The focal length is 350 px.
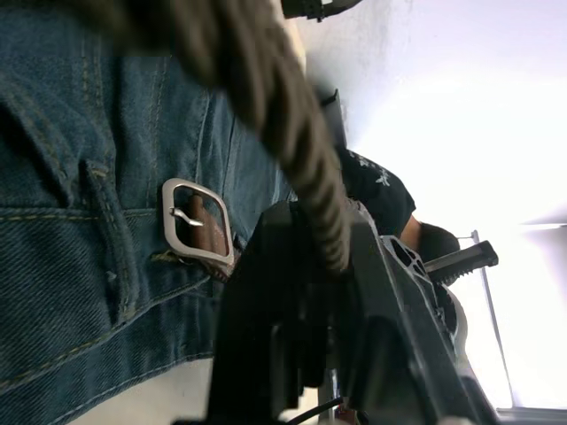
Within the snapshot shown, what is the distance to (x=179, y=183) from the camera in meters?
0.182

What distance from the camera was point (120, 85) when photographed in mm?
152

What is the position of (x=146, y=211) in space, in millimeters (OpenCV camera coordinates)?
(-62, 0, 158)

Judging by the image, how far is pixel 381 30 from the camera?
0.839 meters

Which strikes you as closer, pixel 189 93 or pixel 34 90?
pixel 34 90

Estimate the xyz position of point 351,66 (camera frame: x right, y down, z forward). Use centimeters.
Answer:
(19.1, -39.5, 95.0)

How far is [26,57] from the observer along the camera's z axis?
112mm

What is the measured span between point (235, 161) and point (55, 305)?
0.195 metres

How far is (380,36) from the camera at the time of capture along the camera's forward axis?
2.808ft

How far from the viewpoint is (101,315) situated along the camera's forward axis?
0.123 meters

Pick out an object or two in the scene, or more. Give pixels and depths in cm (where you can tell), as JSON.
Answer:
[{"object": "silver buckle", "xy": [198, 229], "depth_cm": 19.3}, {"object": "braided strap", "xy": [292, 134]}]

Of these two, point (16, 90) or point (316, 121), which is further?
point (16, 90)

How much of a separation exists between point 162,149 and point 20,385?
113mm

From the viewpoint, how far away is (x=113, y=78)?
150 millimetres

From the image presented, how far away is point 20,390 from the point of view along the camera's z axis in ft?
0.328

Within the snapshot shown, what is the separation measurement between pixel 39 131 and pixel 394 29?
91.4 centimetres

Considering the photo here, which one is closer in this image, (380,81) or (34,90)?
(34,90)
